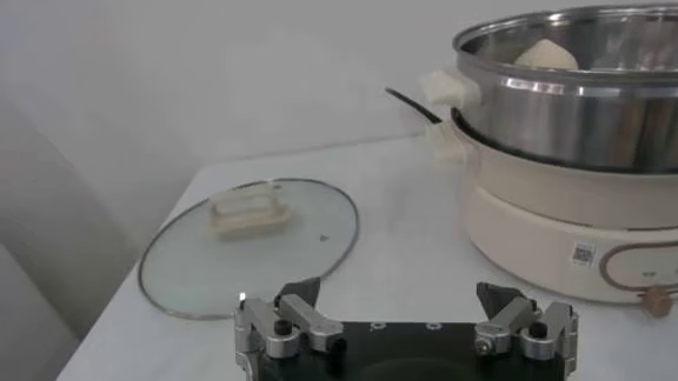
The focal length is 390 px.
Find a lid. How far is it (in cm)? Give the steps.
Pixel: (265, 235)
Edges: (142, 288), (354, 203)
Size in the image = √((354 - 142)² + (288 - 203)²) = 228 px
True size ≈ 27.4 cm
Distance from the camera = focal length · true size / size in the image = 390 · 27.4 / 228 = 46.9 cm
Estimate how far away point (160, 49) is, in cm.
60.8
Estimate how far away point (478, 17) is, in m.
0.622
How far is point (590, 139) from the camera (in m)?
0.280
